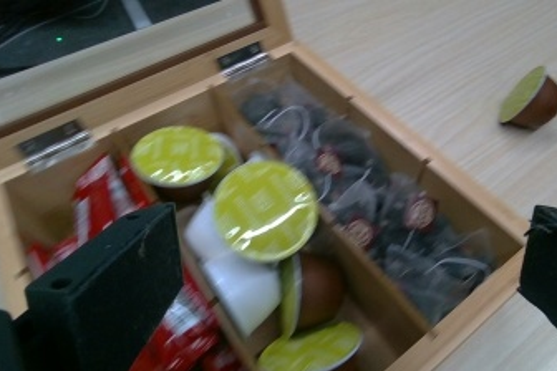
Query: After a left-right mirror of this image, would the part of the wooden box near (178, 93) sit in the left or right half?
Result: right
Query: Should the camera swing left or right to carry the yellow-green foil lid near (178, 153) away from the centre of the view?
Result: right
